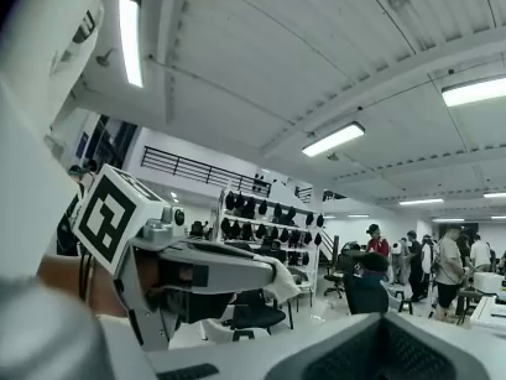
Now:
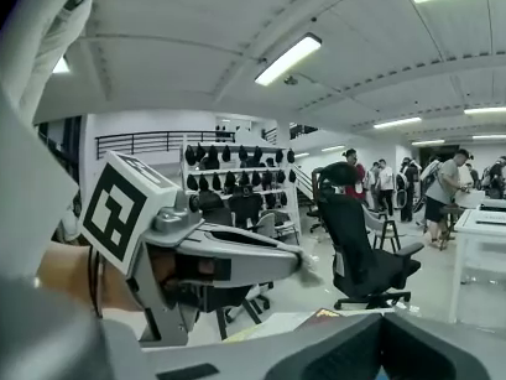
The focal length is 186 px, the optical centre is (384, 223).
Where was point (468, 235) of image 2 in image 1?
[482, 328]
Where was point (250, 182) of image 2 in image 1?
[278, 238]
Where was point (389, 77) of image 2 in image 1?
[417, 162]
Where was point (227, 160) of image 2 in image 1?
[262, 213]
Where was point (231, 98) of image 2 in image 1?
[278, 157]
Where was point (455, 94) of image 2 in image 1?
[476, 179]
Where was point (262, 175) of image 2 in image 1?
[291, 233]
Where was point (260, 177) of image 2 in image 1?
[288, 235]
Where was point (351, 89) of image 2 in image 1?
[383, 169]
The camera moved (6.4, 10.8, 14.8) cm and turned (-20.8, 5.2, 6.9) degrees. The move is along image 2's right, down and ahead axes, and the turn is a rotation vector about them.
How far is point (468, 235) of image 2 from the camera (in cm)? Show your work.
Same point in image 1: (482, 328)
Lens distortion: too large to triangulate
Depth ≈ 108.4 cm
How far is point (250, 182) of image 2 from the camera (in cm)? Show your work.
Same point in image 1: (278, 238)
Lens distortion: too large to triangulate
Depth ≈ 282.8 cm
